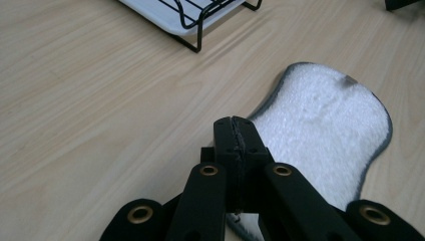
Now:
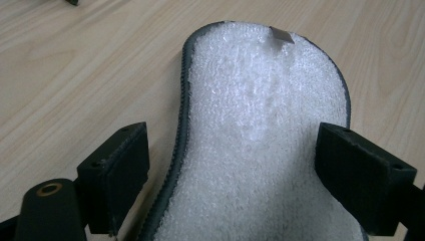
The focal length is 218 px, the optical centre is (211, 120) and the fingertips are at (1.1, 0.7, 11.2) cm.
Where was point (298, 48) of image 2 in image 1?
[360, 91]
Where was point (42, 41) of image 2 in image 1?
[181, 75]
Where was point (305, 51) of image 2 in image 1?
[365, 95]
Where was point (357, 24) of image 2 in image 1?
[389, 71]
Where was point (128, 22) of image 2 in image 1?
[231, 65]
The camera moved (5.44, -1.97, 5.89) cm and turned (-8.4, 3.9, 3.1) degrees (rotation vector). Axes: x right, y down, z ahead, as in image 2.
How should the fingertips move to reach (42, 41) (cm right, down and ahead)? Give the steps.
Same point in image 1: (181, 75)
Lens distortion: small
Without the rotation = (181, 75) rotated by (8.4, -3.9, -3.1) degrees = (161, 42)
Shift in x = 161 - 42 = 119 px
Pixels from centre = 161 - 211 = -50 px
Depth = (focal length * move right - pixels from centre * move ahead) / shift = (218 * 5.44 - (-50) * 5.89) / 119 = (1185.92 - (-294.5)) / 119 = 1480.42 / 119 = 12.4 cm
Right of the camera = (x - centre x) * depth / focal length = (42 - 211) * 12.4 / 218 = -9.6 cm
Down from the camera = (y - centre y) * depth / focal length = (41 - 120) * 12.4 / 218 = -4.5 cm
From the fingertips = (right, down, depth) - fingertips = (-9.6, -4.5, 12.4) - (1.1, 0.7, 11.2) = (-10.7, -5.2, 1.2) cm
If I closed now, would that point be between the fingertips? no
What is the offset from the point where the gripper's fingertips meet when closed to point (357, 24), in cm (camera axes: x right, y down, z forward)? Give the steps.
Same point in image 1: (389, 71)
Lens distortion: small, but the parallax is too slight for a reliable depth
Estimated depth ≈ 16.7 cm
Right of the camera = (x - centre x) * depth / focal length = (357 - 211) * 16.7 / 218 = 11.2 cm
Down from the camera = (y - centre y) * depth / focal length = (24 - 120) * 16.7 / 218 = -7.4 cm
From the fingertips = (right, down, depth) - fingertips = (11.2, -7.4, 16.7) - (1.1, 0.7, 11.2) = (10.1, -8.1, 5.5) cm
If I closed now, would that point be between the fingertips? no
